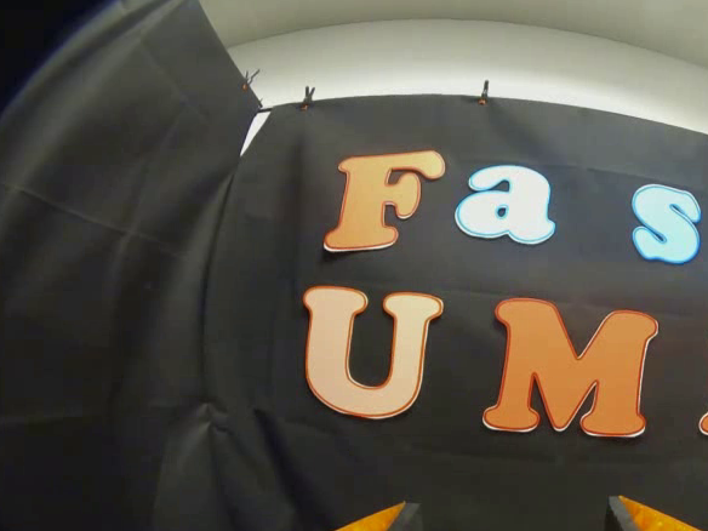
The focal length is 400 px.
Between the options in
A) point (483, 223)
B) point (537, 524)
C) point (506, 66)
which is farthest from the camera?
point (506, 66)

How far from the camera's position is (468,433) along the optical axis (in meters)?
0.67

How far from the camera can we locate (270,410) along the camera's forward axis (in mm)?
831

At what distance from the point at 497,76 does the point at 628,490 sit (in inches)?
56.79

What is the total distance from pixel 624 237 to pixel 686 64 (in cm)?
118.6

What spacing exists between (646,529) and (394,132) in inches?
45.47

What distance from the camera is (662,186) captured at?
769mm

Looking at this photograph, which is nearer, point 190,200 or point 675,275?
point 675,275

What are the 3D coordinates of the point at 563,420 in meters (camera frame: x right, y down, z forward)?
(0.396, 0.345, 0.619)

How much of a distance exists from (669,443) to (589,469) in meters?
0.20

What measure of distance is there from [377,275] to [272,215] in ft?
1.24

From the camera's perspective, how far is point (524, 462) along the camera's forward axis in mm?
606

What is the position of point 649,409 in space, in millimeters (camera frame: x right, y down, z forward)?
(583, 325, 562)

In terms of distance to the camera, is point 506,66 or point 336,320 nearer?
point 336,320

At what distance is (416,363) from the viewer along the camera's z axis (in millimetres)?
769

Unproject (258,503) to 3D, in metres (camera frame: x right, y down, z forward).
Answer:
(-0.277, 0.569, 0.719)

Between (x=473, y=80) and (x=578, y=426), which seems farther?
(x=473, y=80)

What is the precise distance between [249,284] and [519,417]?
2.356 feet

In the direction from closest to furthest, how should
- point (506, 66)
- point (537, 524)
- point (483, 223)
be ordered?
1. point (537, 524)
2. point (483, 223)
3. point (506, 66)

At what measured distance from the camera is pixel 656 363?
594 millimetres

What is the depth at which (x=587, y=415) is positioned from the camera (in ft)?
1.99

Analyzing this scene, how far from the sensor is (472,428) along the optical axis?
26.38 inches

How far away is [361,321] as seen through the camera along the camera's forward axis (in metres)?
0.85
